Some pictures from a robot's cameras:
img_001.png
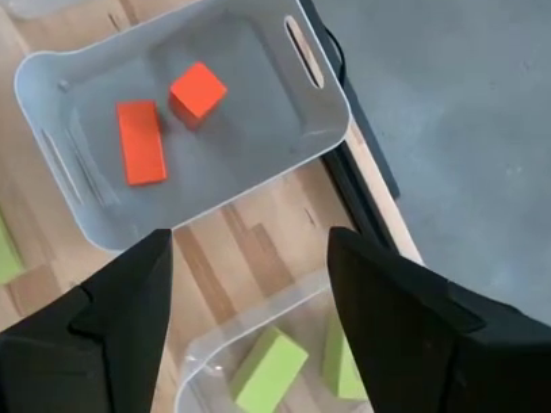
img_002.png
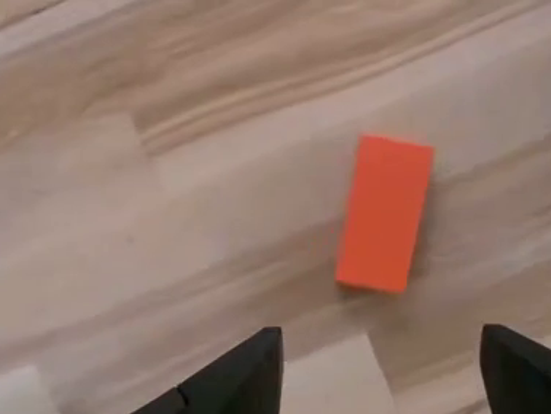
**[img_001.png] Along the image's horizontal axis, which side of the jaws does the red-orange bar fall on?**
Left

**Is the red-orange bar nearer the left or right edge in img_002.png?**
Right

